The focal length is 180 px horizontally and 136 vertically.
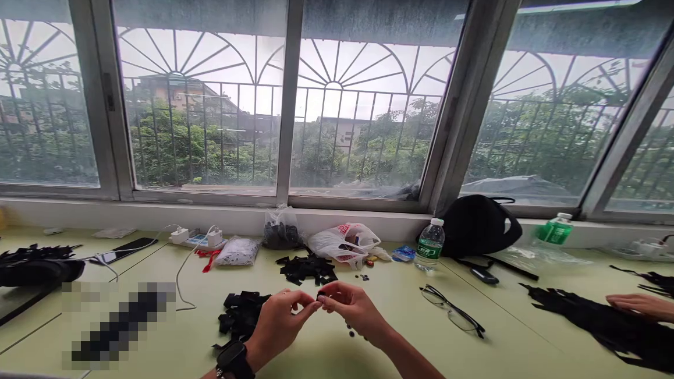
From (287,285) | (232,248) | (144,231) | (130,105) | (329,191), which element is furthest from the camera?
(130,105)

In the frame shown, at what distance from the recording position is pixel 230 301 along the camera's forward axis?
40.7cm

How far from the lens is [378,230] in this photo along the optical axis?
2.909ft

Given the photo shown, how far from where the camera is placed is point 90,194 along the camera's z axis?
0.642 metres

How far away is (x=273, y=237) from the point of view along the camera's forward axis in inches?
24.11

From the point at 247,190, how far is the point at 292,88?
0.797 meters

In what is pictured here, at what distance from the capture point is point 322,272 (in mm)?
574

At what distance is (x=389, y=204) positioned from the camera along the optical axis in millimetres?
982

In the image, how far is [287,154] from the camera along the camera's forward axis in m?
0.720

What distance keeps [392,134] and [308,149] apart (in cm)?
387.0

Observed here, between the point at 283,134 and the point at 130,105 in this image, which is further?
the point at 130,105

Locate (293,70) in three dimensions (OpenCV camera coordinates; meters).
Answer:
(-0.153, -0.565, 0.608)

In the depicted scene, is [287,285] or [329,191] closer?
[287,285]

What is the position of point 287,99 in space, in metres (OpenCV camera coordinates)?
(-0.183, -0.443, 0.634)

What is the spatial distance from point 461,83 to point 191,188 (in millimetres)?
1467

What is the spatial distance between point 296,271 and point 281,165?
19.89 inches

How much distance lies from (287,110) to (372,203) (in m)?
0.679

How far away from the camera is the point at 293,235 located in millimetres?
670

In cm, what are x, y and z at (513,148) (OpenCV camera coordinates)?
(157.7, -50.4, 200.7)

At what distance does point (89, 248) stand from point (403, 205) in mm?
1251

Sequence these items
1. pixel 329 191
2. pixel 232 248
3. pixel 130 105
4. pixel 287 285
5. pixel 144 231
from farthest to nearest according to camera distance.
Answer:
pixel 130 105 > pixel 329 191 > pixel 144 231 > pixel 232 248 > pixel 287 285

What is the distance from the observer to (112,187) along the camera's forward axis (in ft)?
2.036
